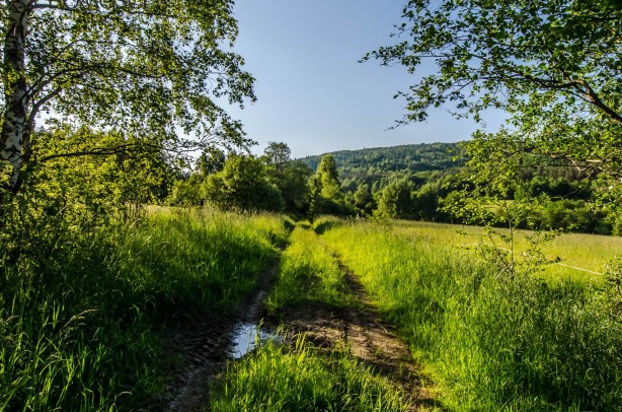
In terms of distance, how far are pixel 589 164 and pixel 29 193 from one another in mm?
7132

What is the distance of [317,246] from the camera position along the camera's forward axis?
12.8 metres

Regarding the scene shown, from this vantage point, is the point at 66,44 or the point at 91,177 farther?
the point at 91,177

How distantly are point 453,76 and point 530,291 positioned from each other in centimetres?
374

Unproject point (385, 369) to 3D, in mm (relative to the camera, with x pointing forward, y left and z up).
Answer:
(4066, -1014, -2073)

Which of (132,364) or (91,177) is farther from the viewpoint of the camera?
(91,177)

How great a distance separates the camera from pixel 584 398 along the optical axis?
274 centimetres

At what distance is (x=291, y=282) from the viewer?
23.3 ft

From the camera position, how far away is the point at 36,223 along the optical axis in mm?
4333

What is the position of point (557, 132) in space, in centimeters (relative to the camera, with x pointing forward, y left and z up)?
(363, -329, 97)

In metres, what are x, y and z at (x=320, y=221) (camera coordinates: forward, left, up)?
(25.95, -1.17, -1.15)

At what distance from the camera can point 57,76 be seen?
509cm

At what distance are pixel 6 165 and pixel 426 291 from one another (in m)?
6.33

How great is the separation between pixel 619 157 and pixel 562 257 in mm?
9684

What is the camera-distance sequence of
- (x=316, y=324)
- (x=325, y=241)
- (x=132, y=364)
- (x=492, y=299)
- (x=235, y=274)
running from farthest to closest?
(x=325, y=241) > (x=235, y=274) > (x=316, y=324) > (x=492, y=299) > (x=132, y=364)

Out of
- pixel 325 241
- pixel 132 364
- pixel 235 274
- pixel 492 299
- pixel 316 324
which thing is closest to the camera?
pixel 132 364

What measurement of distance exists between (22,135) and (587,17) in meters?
6.88

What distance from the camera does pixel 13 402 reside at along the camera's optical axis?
2609 millimetres

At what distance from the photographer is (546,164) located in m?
3.95

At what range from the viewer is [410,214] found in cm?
6058

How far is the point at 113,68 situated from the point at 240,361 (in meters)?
4.80

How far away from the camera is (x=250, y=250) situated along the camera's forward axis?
31.4 ft

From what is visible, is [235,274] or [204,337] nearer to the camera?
[204,337]
